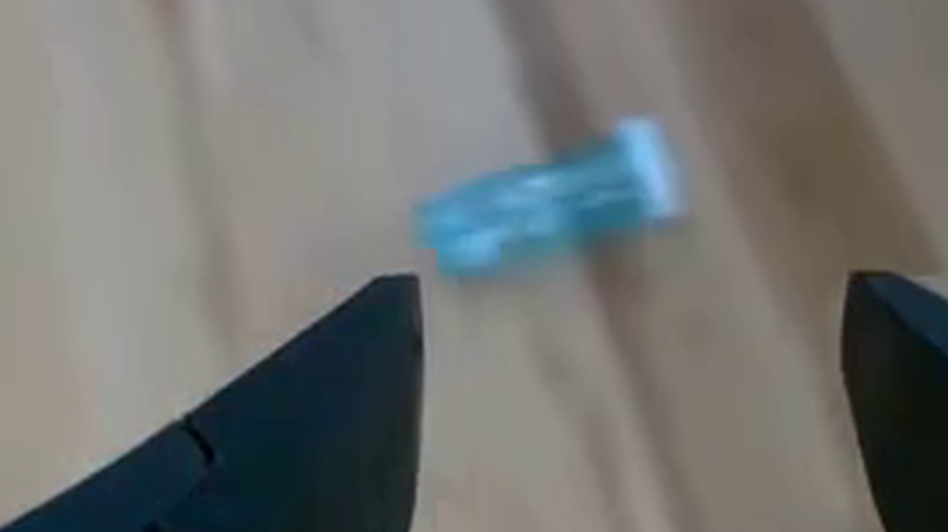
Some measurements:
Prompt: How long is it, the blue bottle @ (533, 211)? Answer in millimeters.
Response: Maybe 69 mm.

